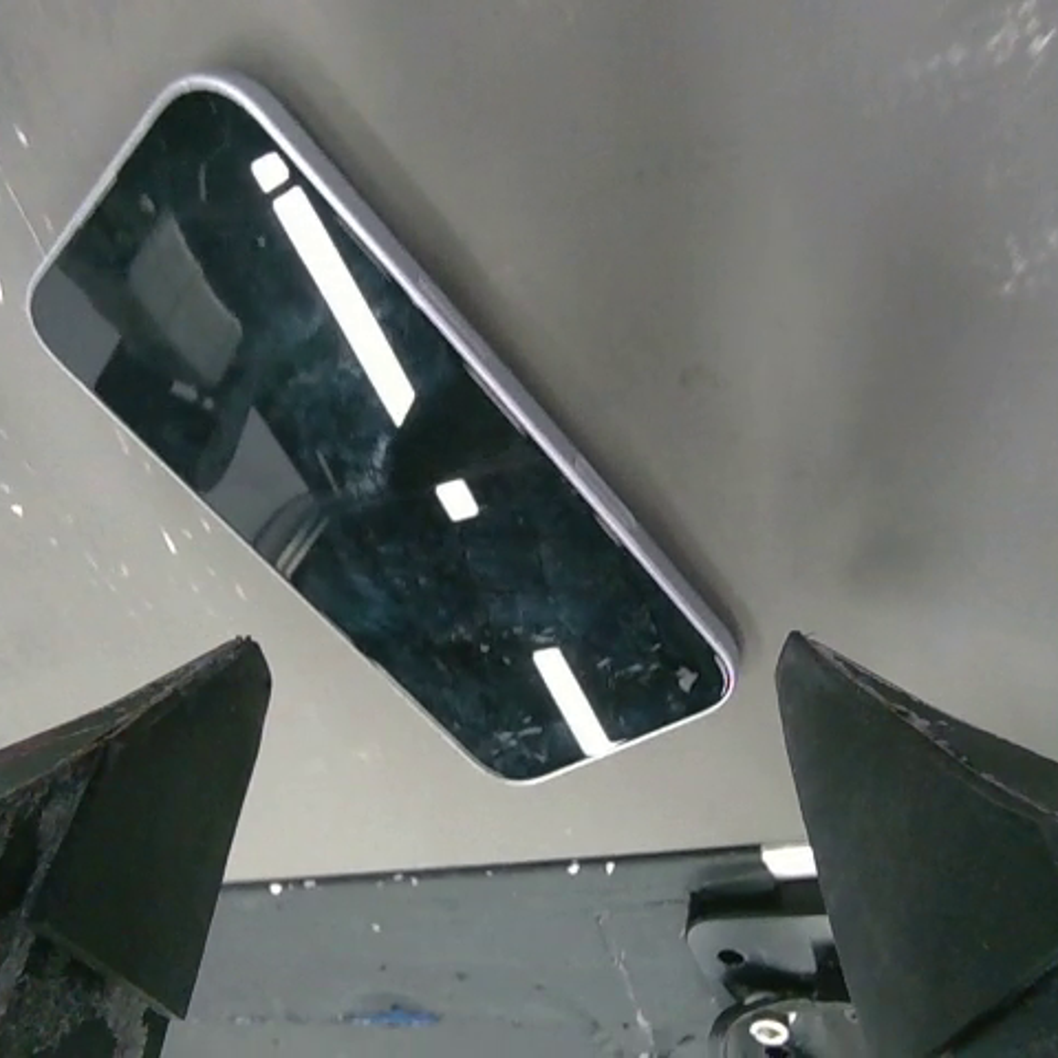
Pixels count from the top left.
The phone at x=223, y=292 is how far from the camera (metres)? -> Roughly 0.154 metres.
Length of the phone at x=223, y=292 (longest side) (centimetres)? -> Roughly 14.8 centimetres.
